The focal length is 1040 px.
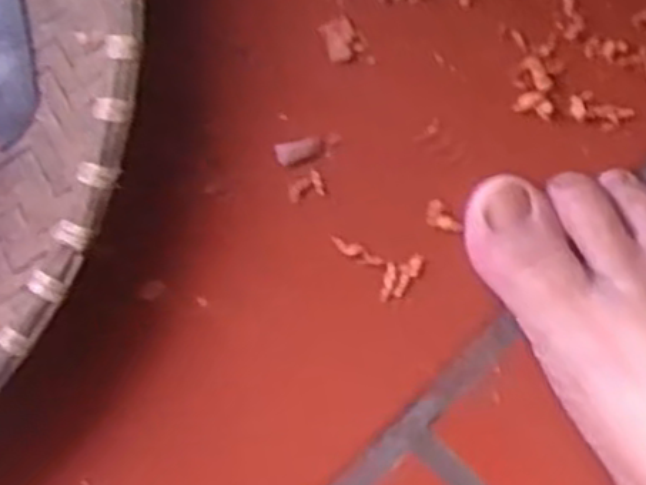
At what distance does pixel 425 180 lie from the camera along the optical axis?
32.3 centimetres

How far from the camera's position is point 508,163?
0.328m

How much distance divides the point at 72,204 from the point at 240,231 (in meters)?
0.058

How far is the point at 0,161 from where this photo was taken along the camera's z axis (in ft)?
0.955

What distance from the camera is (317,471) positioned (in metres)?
0.340

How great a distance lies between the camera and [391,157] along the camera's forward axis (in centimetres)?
32.1

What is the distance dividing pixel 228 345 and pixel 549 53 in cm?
13.4

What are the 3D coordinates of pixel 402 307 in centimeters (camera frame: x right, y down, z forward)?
(2.5, 2.0, 33.1)

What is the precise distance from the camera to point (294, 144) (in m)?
0.315

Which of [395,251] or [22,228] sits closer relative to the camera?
[22,228]

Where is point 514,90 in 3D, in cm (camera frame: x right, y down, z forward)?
(5.9, -4.7, 32.5)

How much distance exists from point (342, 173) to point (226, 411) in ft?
0.273

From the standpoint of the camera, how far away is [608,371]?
0.308 m

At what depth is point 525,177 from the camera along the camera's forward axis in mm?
330

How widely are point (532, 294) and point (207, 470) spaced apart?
11.5 centimetres

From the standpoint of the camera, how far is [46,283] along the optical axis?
0.900 ft

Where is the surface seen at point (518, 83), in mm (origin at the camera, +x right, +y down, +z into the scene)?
(60, -49, 324)

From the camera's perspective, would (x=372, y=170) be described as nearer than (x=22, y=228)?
No

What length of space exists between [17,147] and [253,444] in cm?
12.0

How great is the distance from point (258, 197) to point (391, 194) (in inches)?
1.62

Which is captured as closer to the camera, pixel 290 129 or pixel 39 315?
pixel 39 315
